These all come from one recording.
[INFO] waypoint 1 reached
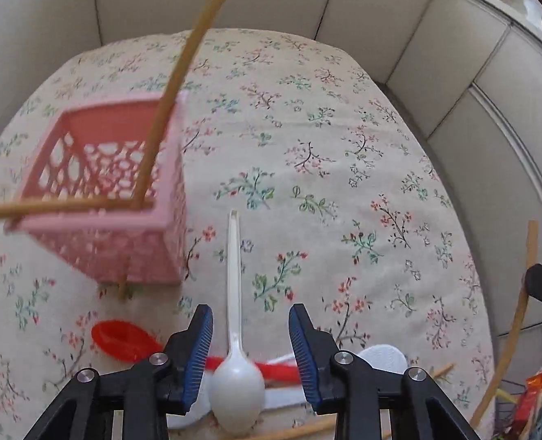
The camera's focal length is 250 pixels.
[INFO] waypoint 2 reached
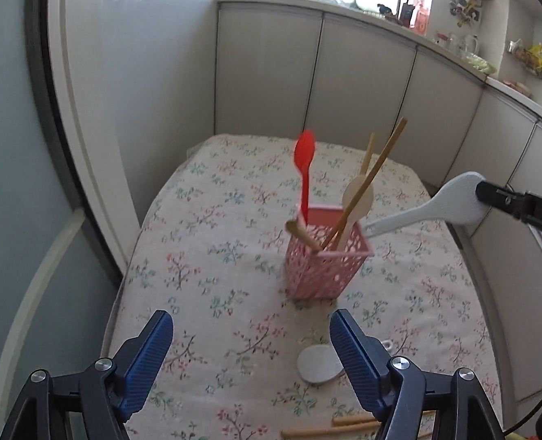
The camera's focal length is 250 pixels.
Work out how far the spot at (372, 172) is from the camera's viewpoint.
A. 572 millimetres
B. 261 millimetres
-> B.
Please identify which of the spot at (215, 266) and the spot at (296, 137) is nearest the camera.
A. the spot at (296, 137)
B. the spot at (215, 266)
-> B.
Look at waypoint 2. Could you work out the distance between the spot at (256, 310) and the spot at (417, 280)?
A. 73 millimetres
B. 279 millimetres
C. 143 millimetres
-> B.
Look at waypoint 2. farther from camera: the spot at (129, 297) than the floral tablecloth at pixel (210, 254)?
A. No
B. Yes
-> A.
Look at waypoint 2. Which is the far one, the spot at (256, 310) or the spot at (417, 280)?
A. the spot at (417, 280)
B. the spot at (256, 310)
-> A.
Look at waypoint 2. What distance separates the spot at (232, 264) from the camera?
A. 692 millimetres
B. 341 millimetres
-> B.
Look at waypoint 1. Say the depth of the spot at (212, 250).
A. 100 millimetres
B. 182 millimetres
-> B.
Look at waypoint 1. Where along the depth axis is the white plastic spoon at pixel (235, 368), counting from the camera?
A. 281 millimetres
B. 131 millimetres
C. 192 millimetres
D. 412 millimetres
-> B.
